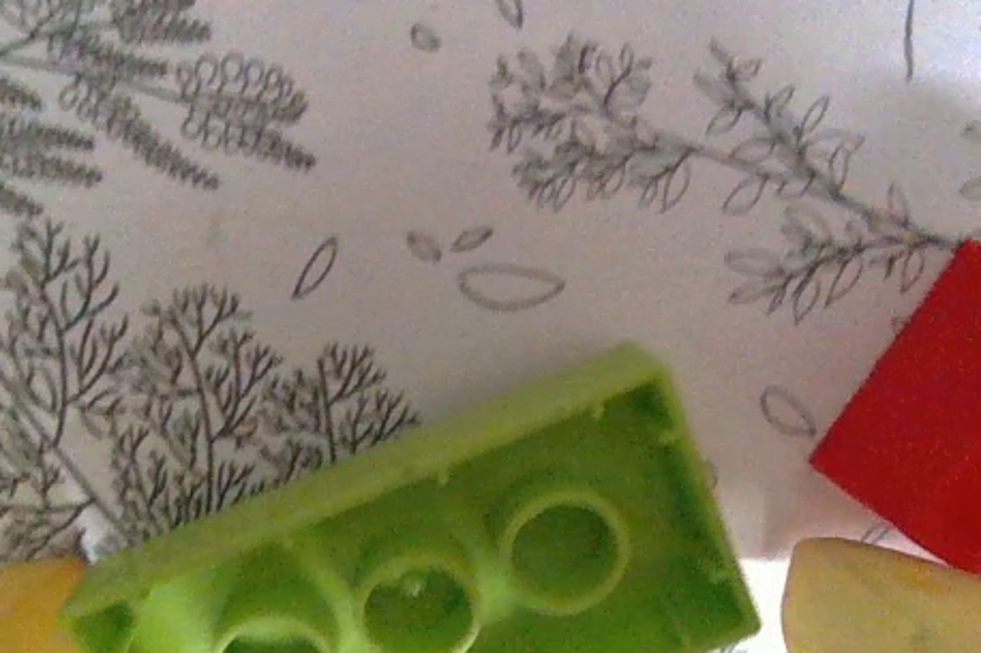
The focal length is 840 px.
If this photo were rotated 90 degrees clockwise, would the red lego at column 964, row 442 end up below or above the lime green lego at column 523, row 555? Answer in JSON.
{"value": "below"}
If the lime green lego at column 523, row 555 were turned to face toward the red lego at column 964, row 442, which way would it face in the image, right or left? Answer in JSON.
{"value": "right"}
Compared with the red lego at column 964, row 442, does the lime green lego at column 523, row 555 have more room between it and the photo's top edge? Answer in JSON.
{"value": "yes"}
